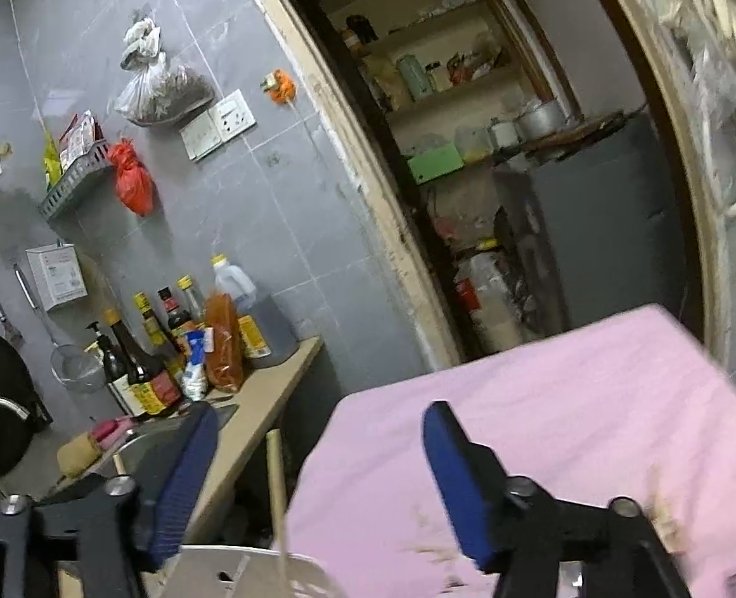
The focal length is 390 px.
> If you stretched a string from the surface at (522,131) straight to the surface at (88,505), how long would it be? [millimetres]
1533 mm
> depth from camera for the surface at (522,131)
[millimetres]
1278 mm
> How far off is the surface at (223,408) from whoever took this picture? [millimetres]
664 mm
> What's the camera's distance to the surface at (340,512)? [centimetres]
33.1 cm
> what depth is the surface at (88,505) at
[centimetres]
6.1 cm
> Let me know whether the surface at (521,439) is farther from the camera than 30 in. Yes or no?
no
